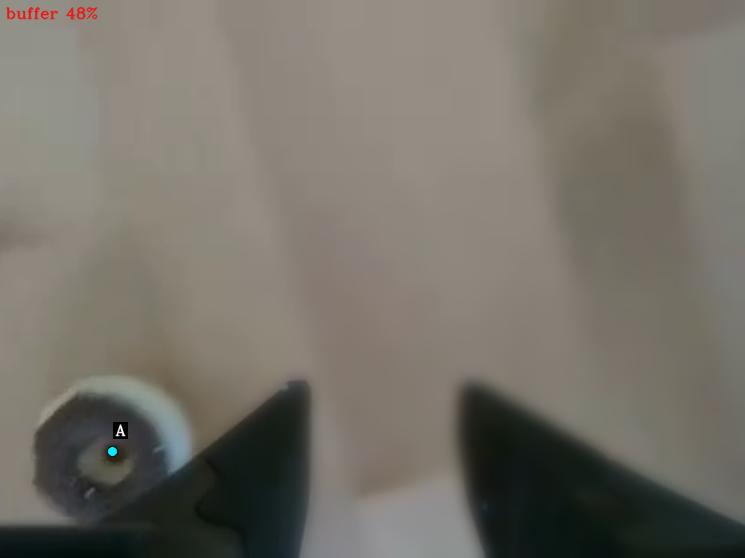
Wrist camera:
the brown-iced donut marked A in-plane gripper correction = 8 cm left / 5 cm down.
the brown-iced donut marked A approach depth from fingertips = 6 cm.
